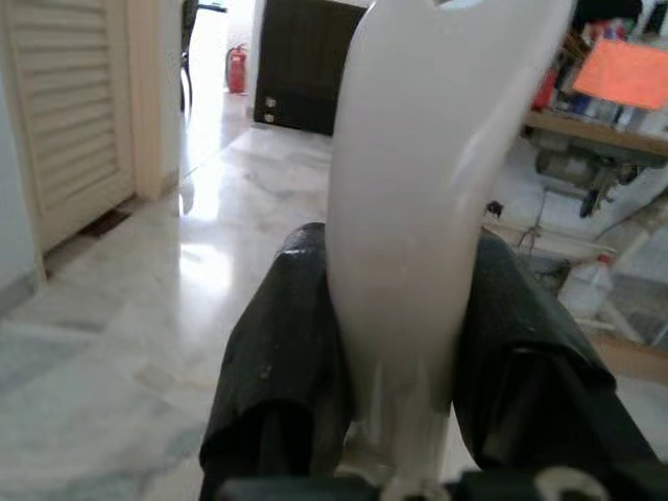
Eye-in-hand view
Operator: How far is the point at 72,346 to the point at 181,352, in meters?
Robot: 0.255 meters.
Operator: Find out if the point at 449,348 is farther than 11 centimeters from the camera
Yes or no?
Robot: No.
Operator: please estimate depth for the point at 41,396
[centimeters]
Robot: 91.0 centimeters.
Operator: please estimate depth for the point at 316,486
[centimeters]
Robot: 8.9 centimeters.
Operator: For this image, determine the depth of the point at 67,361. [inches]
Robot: 39.0 inches.
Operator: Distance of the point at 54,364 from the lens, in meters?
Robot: 0.979 meters.
